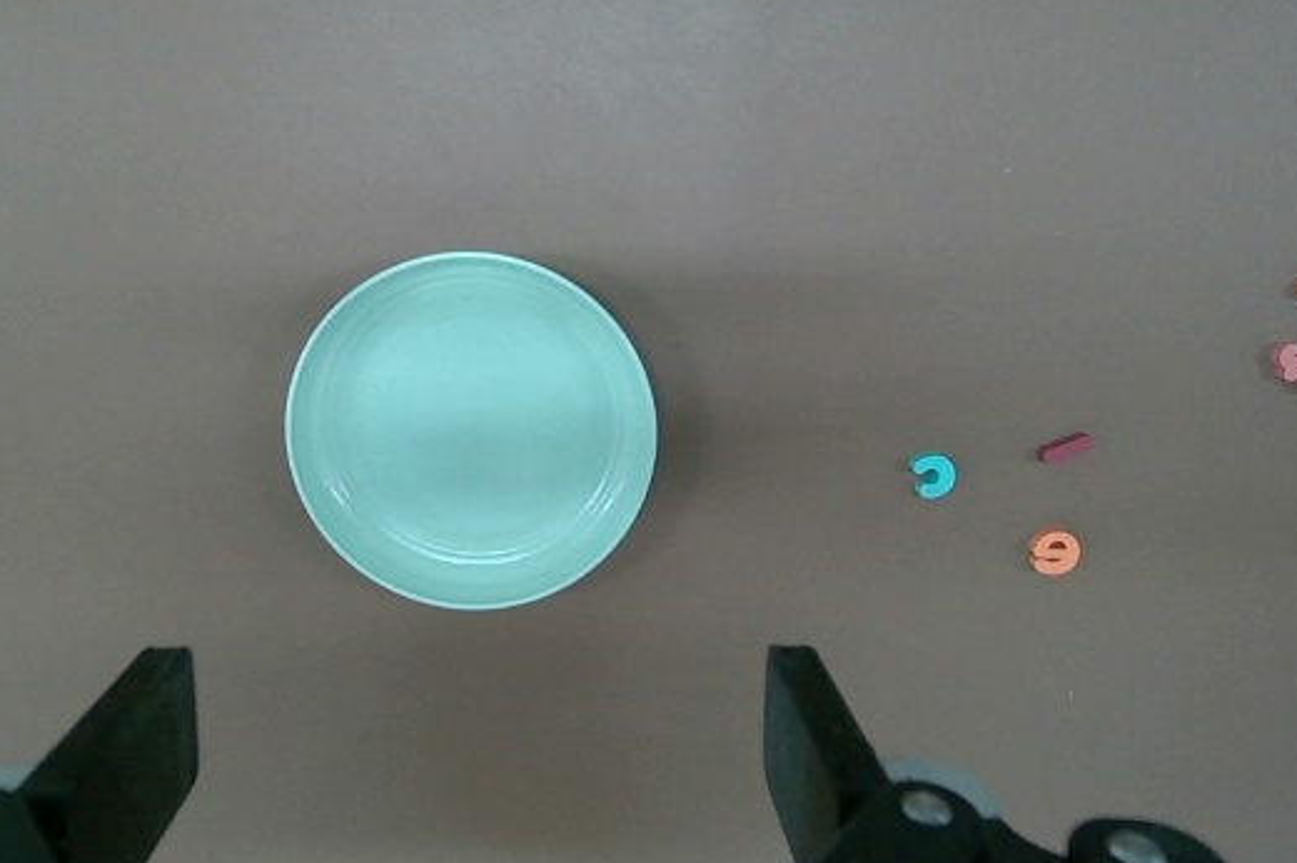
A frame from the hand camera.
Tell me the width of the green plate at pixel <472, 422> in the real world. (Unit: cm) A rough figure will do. 20 cm.
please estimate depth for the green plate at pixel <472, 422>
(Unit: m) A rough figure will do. 0.53 m.
